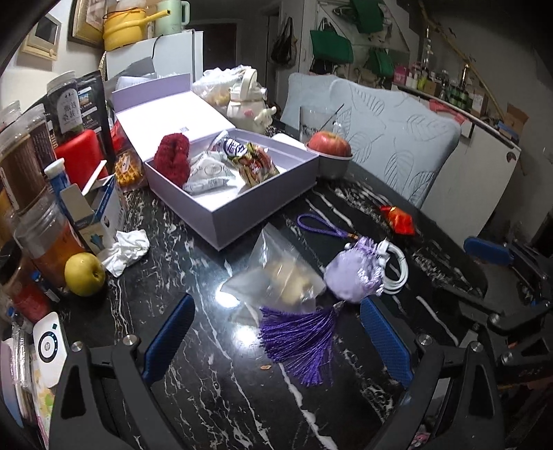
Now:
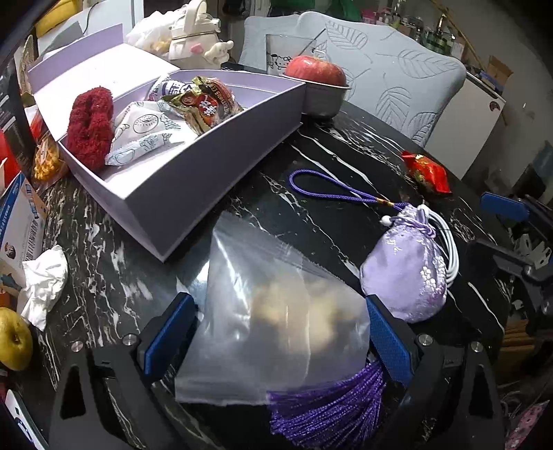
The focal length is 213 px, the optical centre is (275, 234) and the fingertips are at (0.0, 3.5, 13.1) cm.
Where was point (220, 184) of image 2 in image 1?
[257, 217]
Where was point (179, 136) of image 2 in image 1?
[233, 182]
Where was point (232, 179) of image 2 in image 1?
[264, 215]
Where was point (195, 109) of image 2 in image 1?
[246, 167]
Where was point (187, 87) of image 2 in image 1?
[241, 147]
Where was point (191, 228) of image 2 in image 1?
[237, 237]
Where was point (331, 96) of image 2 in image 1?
[338, 164]
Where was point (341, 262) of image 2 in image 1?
[318, 266]
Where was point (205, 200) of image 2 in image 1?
[247, 224]
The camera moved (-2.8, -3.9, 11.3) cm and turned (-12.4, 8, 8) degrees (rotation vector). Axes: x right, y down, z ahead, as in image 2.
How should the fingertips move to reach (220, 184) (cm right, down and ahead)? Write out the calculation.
In image 1: (257, 217)
Lens distortion: too large to triangulate
Depth by eye ≈ 15.2 cm
Right of the camera ≈ -4.1 cm
Down from the camera ≈ -3.7 cm
From the fingertips = (right, down, depth) - fingertips = (-4.1, -3.7, 15.2) - (0.0, 3.5, 13.1) = (-4.1, -7.2, 2.1) cm
Between the fingers? no
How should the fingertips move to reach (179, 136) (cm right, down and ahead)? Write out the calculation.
In image 1: (233, 182)
Lens distortion: too large to triangulate
Depth by eye ≈ 20.2 cm
Right of the camera ≈ -10.7 cm
Down from the camera ≈ -10.9 cm
From the fingertips = (right, down, depth) - fingertips = (-10.7, -10.9, 20.2) - (0.0, 3.5, 13.1) = (-10.7, -14.4, 7.1) cm
Between the fingers? no
